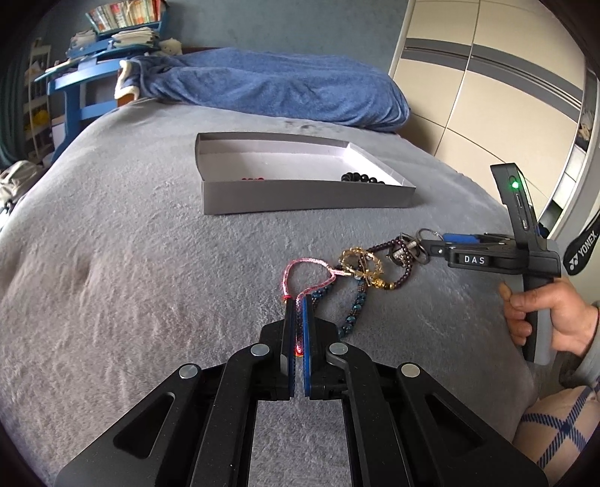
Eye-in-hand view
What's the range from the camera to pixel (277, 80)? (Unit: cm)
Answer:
The depth of pixel (277, 80) is 80 centimetres.
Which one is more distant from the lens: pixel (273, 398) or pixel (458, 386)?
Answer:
Seen from the camera, of pixel (273, 398) and pixel (458, 386) the further one is pixel (458, 386).
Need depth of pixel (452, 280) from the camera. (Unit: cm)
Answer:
The camera sees pixel (452, 280) at a depth of 21 centimetres.
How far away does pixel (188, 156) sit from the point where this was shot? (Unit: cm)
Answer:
The distance between the lens and pixel (188, 156) is 32 centimetres.
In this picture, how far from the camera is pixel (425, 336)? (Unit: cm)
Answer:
The camera sees pixel (425, 336) at a depth of 15 centimetres.
